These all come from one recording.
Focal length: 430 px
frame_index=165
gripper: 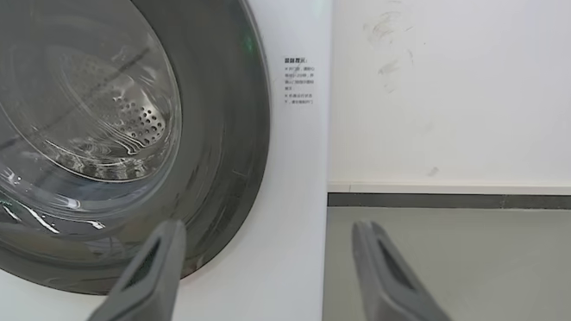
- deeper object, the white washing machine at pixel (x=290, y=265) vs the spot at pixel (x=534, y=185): spot at pixel (x=534, y=185)
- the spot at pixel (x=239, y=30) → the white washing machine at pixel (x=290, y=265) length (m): 0.30
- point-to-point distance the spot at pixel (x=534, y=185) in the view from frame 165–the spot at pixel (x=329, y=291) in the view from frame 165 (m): 0.64
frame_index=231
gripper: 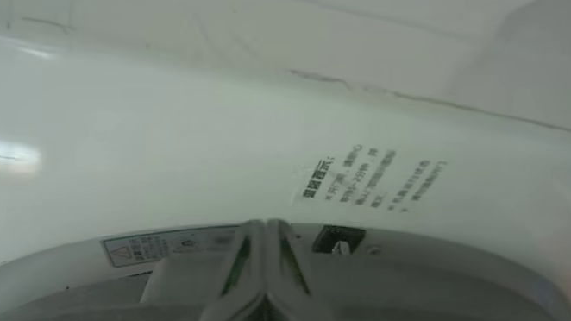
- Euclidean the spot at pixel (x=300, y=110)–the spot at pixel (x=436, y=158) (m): 0.05
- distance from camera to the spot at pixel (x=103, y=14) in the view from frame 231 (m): 0.14
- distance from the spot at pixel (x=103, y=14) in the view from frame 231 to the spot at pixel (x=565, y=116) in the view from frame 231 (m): 0.18
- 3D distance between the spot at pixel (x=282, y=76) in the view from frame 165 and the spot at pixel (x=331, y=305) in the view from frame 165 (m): 0.54
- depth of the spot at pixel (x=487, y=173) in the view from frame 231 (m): 0.17
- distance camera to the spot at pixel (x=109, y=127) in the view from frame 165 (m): 0.52
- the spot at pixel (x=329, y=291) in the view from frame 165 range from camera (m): 0.86
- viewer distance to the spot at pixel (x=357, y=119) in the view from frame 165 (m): 1.08
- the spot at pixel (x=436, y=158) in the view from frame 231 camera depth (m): 0.16
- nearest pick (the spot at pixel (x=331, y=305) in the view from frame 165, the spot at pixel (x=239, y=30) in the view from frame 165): spot at pixel (x=239, y=30) in the view from frame 165
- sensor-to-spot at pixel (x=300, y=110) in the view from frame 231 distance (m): 0.14
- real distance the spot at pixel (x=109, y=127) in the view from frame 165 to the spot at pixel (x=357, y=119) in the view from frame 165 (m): 0.69
